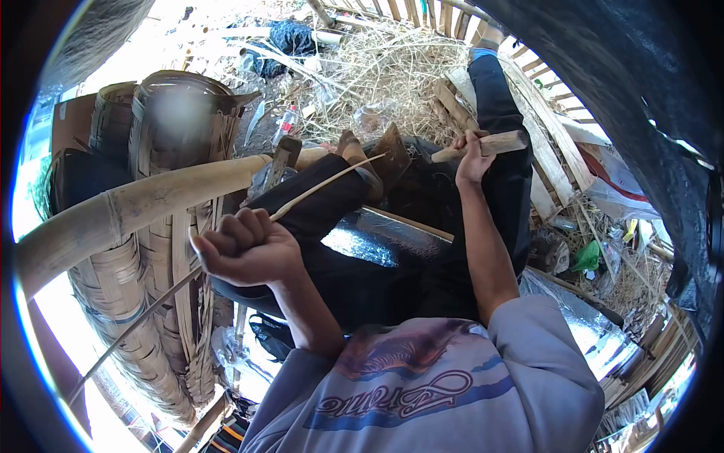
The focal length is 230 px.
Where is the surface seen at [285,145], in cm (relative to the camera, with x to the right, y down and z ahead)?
(-21.2, -19.4, 53.0)

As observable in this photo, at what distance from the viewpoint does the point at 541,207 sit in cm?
60.5

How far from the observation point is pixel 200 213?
475mm

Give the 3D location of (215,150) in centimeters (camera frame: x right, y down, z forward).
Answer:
(-38.0, -17.7, 45.5)

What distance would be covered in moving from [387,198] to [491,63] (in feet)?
1.871

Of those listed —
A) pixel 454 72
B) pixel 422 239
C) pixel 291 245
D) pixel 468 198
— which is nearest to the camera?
pixel 291 245

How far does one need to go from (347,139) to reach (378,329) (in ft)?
1.649

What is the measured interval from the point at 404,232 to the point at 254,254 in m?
0.396

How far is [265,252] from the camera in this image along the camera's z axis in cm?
19.8

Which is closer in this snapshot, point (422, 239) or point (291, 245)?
point (291, 245)

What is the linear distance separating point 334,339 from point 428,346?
0.427 feet

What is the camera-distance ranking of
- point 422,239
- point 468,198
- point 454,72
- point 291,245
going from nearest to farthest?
point 291,245
point 468,198
point 422,239
point 454,72

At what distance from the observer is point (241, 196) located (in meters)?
0.625

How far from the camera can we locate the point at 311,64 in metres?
0.976

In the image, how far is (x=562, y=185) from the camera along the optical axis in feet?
1.931

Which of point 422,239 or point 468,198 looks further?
point 422,239

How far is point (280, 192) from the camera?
14.41 inches

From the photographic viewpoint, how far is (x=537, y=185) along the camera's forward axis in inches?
23.70

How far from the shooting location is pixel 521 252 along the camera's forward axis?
1.292 ft

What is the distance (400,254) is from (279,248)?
369 millimetres

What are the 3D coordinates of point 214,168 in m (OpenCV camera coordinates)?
(-0.336, -0.117, 0.407)

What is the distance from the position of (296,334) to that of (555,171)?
0.872 m
